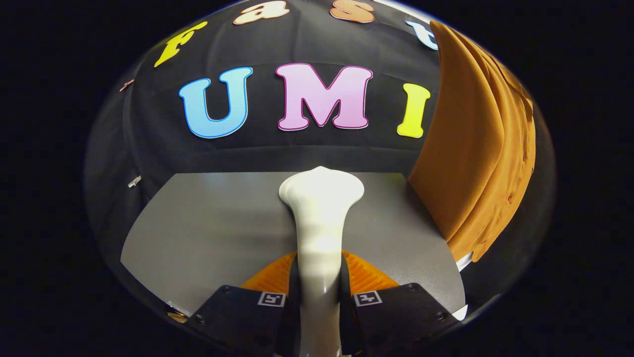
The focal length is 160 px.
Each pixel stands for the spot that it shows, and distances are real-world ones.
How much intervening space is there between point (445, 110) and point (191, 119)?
768 mm

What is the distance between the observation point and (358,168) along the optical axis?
0.742m

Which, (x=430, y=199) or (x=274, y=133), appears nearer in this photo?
(x=430, y=199)

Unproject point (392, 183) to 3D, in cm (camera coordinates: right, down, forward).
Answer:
(11.7, -0.3, 24.6)

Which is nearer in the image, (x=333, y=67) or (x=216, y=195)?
(x=216, y=195)

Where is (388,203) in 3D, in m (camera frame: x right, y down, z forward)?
(0.095, 0.029, 0.211)

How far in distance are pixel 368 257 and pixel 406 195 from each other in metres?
0.130

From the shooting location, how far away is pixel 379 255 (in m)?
0.150

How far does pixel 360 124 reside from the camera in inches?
23.78

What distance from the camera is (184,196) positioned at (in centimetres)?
22.3

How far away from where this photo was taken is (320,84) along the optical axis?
479 mm

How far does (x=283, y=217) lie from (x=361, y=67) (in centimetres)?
64.2

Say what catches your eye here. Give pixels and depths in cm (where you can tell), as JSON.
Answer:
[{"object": "grey table", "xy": [208, 223], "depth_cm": 18.2}, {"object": "white garment steamer", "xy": [319, 218]}, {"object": "black booth wall", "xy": [148, 148]}, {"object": "orange-brown garment", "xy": [475, 148]}]

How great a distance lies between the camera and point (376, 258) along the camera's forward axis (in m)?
0.148

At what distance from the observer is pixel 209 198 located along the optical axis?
224 millimetres

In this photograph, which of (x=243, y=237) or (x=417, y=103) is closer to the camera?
(x=243, y=237)

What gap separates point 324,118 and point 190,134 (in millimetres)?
570

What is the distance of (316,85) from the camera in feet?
1.580
